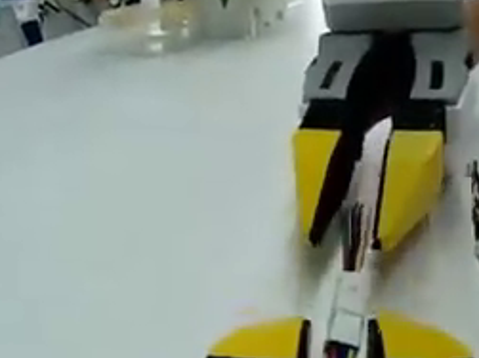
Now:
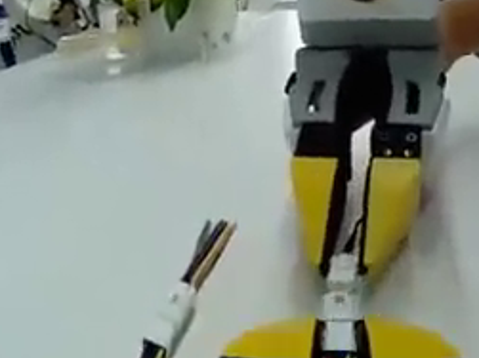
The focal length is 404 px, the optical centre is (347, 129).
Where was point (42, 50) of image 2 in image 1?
[74, 27]
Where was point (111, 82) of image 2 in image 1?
[153, 59]
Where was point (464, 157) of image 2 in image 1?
out of view
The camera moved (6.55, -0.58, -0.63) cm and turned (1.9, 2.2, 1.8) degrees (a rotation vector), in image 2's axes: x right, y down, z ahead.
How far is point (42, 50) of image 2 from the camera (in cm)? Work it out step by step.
Match in image 1: (74, 27)
Lens distortion: too large to triangulate
Depth by eye ≈ 106.4 cm
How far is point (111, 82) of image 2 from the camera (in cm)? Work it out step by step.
Match in image 1: (153, 59)
Lens distortion: too large to triangulate
Depth by eye ≈ 56.4 cm
